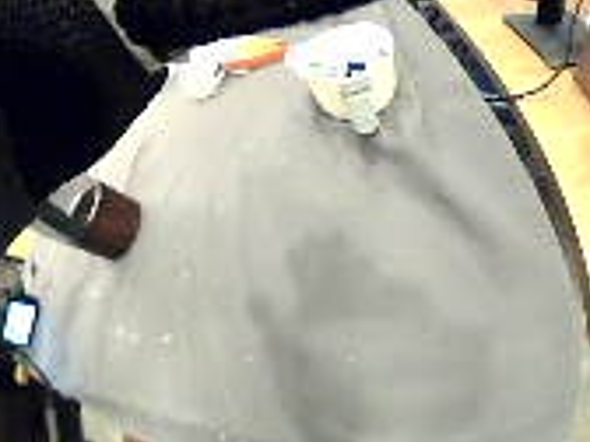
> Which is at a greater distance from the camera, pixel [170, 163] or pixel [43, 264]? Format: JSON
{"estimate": "pixel [43, 264]"}
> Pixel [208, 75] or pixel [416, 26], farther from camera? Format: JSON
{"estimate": "pixel [208, 75]"}
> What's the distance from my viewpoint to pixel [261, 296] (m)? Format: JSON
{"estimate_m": 0.299}
